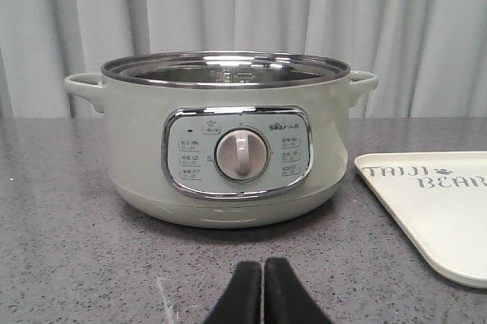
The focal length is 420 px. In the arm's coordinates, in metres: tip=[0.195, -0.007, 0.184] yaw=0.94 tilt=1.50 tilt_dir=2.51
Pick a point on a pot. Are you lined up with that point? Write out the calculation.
Pot: pixel (226, 151)
Where the gripper would land if it went straight down: below the image
Gap right in the image ≈ -0.021 m
Gap up in the image ≈ 0.194 m
Image right, in the arm's axes = (cos(yaw), sin(yaw)) = (cos(0.94), sin(0.94)) = (0.590, 0.808)
Image up, in the arm's axes = (-sin(yaw), cos(yaw)) = (-0.808, 0.590)
Move = gap right × image right + gap up × image up = -0.021 × (0.590, 0.808) + 0.194 × (-0.808, 0.590) = (-0.169, 0.097) m
New position = tip + move = (0.195, -0.007) + (-0.169, 0.097) = (0.026, 0.090) m
Length of the move = √((-0.169)² + 0.097²) = 0.195 m
Lined up (within 0.02 m)? 0.195 ≥ 0.02, so no
